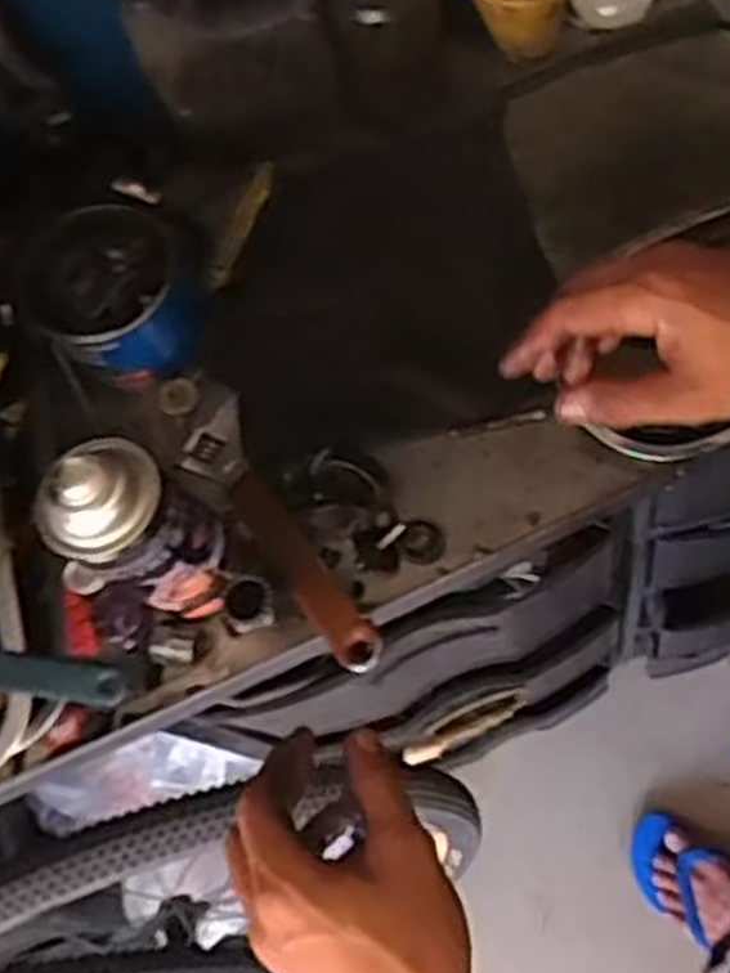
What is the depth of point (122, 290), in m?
0.649
